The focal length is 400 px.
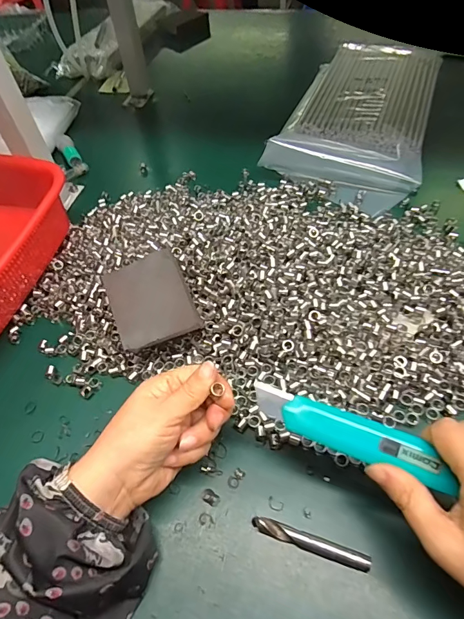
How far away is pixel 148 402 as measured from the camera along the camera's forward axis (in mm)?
272

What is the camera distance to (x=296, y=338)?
0.36m

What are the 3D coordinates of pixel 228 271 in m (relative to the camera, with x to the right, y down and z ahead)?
(-0.003, -0.037, 0.382)

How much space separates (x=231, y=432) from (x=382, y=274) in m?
0.21

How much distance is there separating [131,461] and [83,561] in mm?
58

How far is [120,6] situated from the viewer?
25.04 inches

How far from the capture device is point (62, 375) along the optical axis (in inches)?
14.74

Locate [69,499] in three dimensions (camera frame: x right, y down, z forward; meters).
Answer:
(-0.099, 0.115, 0.240)

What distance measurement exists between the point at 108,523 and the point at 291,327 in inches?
8.32

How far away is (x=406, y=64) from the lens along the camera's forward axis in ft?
2.16

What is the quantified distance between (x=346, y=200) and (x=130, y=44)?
0.48m

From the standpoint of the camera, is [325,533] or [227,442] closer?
[325,533]

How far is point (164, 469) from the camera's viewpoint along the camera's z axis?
0.28 metres

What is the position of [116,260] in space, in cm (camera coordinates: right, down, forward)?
(-12.0, -5.1, 41.3)

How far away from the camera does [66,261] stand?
442 mm

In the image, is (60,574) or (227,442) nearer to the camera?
(60,574)

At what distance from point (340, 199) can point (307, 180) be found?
5.6 cm

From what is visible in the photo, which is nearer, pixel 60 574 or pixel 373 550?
pixel 60 574

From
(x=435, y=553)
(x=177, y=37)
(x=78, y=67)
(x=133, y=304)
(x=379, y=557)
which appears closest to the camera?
(x=435, y=553)

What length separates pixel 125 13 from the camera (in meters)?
0.65

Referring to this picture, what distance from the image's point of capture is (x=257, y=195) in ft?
1.69

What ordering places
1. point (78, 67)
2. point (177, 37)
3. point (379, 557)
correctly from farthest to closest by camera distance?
point (177, 37)
point (78, 67)
point (379, 557)

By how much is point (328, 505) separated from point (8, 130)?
19.71 inches
